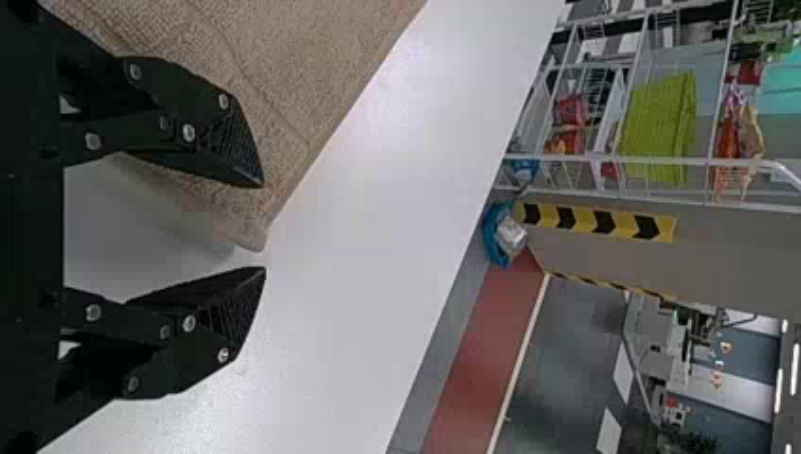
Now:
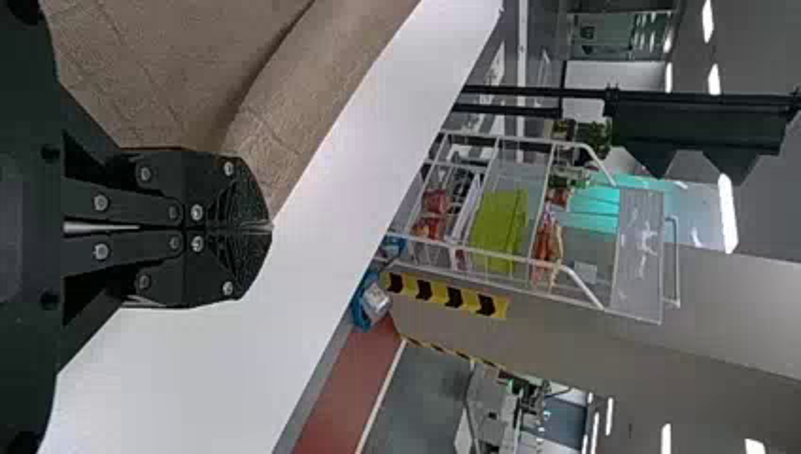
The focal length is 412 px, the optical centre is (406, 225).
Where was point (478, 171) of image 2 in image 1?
[621, 66]
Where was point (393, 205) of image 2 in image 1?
[523, 84]
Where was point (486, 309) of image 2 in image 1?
[646, 231]
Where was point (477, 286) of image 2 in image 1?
[633, 206]
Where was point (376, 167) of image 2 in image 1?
[490, 21]
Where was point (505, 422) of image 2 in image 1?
[672, 355]
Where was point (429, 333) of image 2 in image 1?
[576, 266]
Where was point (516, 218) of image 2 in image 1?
[684, 113]
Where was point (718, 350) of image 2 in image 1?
out of view
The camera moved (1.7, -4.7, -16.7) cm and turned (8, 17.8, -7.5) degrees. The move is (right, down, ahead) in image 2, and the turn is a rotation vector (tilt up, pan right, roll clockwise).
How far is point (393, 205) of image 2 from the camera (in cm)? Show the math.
In image 1: (523, 84)
Lens distortion: small
Corrected for the turn = (523, 84) rotated by (-8, -17.8, 7.5) degrees = (403, 157)
Disparity in y = 157 - 205 = -48 px
Pixels from centre = 157 - 225 = -68 px
Depth = (focal length * move down - pixels from centre * move ahead) / disparity = (412 * (-4.7) - (-68) * (-16.7)) / (-48) = (-1936.4 - 1135.6) / (-48) = -3072 / (-48) = 64.0 cm
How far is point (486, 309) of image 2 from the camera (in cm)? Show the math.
In image 1: (646, 231)
Lens distortion: small
Corrected for the turn = (646, 231) rotated by (-8, -17.8, 7.5) degrees = (493, 306)
Disparity in x = 493 - 486 = 7 px, too small to triangulate
Depth ≈ 232.0 cm
